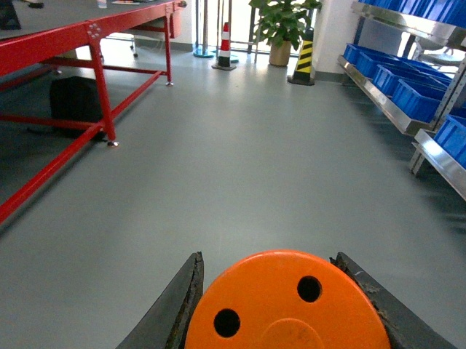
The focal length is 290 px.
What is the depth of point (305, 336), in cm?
6.5
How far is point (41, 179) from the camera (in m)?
1.50
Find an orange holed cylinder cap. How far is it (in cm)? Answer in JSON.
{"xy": [284, 299], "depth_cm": 6.6}
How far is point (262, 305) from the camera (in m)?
0.07
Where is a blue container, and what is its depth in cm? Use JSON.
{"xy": [418, 99], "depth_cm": 196.9}
